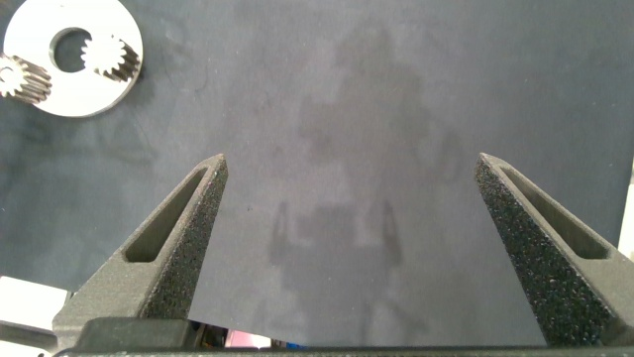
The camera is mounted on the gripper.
Seen from the camera, point <433, 149> lies at a depth of 33.5 centimeters.
From the lens, point <20, 327> is about 37.8 centimeters away.
From the viewpoint of this photo, point <546, 111> is 33.7 centimeters away.
From where the picture was taken, point <583, 90> is about 33.8 centimeters away.
